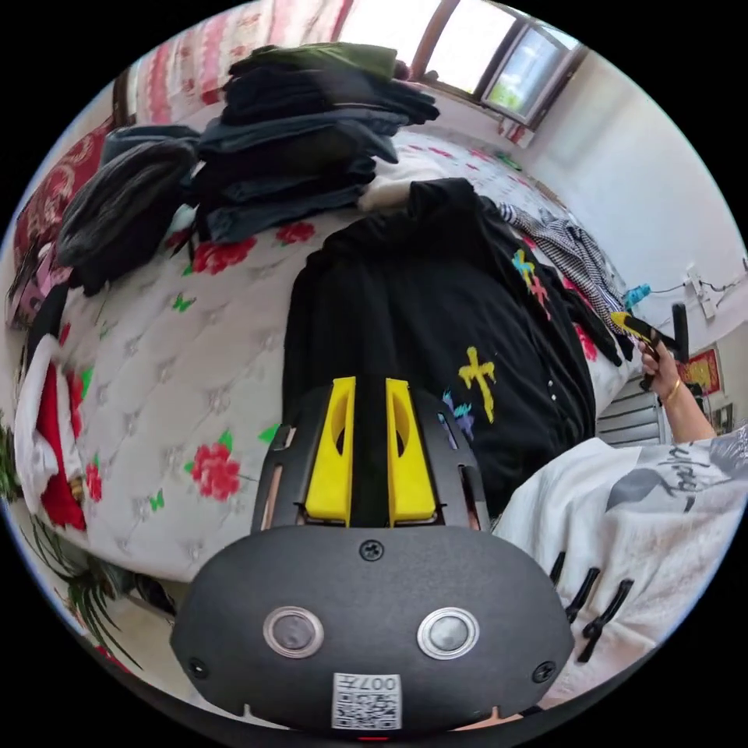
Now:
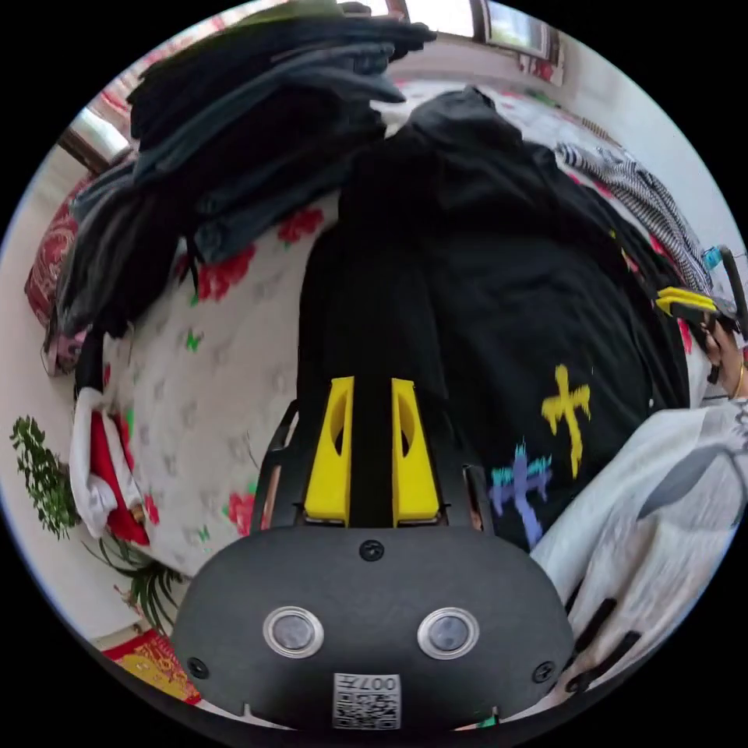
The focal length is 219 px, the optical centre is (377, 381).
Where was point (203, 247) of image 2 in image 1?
[214, 226]
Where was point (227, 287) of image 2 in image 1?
[224, 265]
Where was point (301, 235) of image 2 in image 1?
[296, 240]
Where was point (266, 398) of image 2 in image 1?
[253, 354]
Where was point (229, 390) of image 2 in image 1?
[216, 347]
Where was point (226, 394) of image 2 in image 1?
[212, 350]
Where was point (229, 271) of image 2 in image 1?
[228, 253]
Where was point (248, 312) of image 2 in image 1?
[244, 288]
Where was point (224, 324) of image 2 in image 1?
[217, 293]
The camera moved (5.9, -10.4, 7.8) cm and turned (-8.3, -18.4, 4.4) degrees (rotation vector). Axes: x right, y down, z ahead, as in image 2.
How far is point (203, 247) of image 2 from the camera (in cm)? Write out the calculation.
In image 1: (214, 226)
Lens distortion: too large to triangulate
Depth: about 28.4 cm
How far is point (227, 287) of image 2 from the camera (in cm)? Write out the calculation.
In image 1: (224, 265)
Lens distortion: too large to triangulate
Depth: about 32.8 cm
